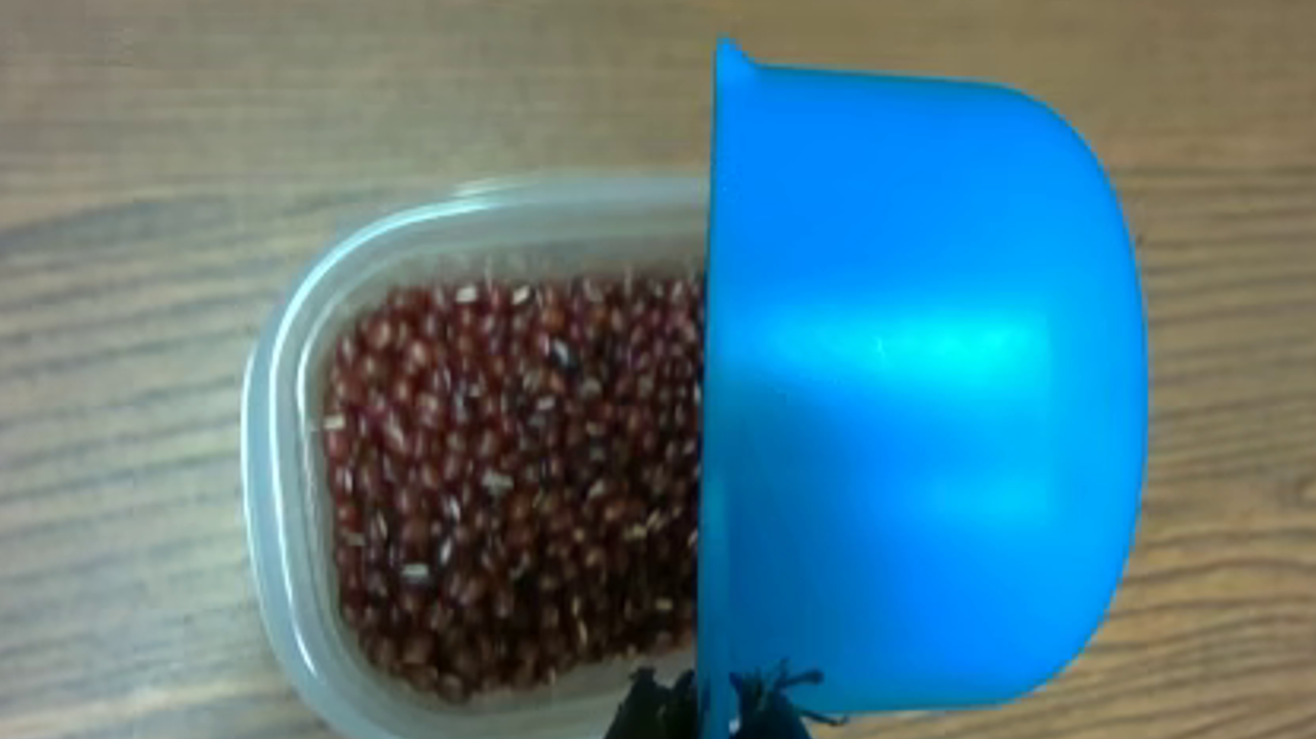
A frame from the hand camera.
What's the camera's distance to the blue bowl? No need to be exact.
Around 4 in.

